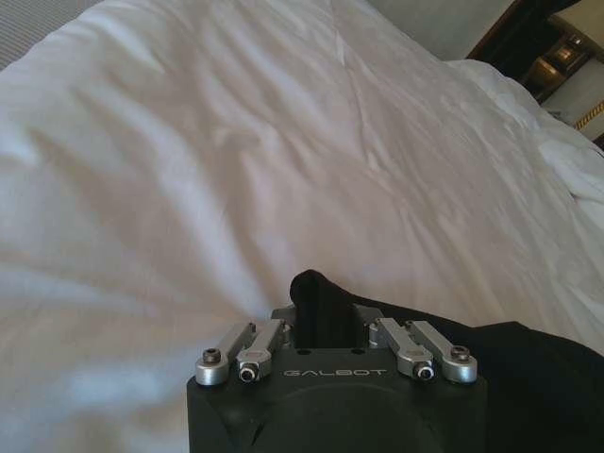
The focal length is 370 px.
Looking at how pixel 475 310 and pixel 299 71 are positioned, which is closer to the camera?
pixel 475 310

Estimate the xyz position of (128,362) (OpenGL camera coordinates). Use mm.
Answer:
(-73, -55, -153)

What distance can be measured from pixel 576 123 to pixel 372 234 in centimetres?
255.5

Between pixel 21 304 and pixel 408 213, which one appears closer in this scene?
pixel 21 304

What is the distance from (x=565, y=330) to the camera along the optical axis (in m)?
0.41

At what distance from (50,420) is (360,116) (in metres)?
0.41

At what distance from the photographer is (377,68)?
27.32 inches

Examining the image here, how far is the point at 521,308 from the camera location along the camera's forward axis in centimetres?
37.2

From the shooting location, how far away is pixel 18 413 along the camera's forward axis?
12.4 cm

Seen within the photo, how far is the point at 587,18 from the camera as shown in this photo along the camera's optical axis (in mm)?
1972

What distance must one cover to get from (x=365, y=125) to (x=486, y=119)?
0.63 m

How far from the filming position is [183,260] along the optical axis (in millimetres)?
202

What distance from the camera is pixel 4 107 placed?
0.20m

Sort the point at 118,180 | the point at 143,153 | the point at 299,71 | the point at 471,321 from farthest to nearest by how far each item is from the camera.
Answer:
the point at 299,71 > the point at 471,321 > the point at 143,153 > the point at 118,180

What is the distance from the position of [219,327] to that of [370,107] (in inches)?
15.29

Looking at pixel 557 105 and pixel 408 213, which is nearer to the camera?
pixel 408 213

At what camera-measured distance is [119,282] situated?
0.17m

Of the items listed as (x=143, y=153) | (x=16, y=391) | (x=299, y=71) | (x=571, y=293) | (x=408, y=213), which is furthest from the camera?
(x=571, y=293)

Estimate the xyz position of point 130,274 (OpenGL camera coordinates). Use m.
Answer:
(-0.084, -0.021, -0.179)

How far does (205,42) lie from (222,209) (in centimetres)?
25.1

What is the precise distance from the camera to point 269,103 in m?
0.38

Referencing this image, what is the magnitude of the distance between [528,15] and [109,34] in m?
3.75

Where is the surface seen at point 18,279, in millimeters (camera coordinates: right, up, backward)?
(-116, -20, -149)
